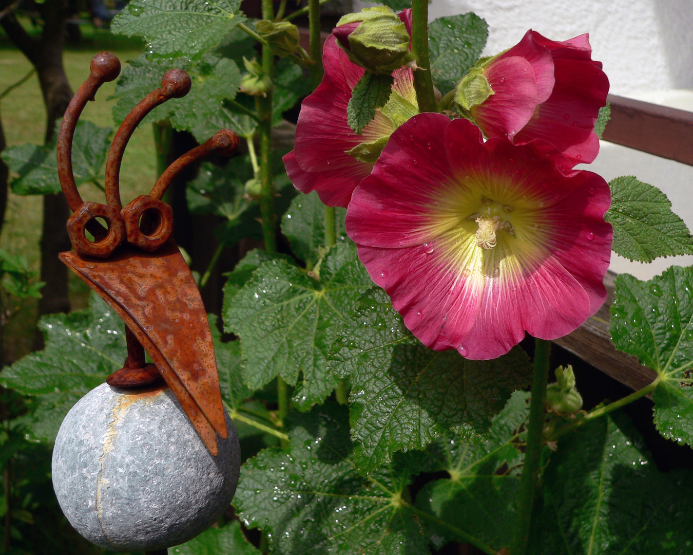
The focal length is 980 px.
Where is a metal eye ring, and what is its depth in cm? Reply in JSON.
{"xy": [95, 229], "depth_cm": 37.5}
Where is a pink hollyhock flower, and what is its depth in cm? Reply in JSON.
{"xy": [479, 237], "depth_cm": 38.4}
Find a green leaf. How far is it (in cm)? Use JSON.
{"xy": [414, 384], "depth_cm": 43.2}
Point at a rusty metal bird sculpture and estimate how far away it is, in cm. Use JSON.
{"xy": [146, 260], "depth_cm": 37.4}
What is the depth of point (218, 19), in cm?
55.2
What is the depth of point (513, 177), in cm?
36.9
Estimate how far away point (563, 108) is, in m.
0.375
